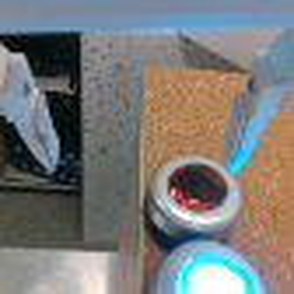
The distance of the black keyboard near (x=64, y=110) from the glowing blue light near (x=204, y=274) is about 164 centimetres.
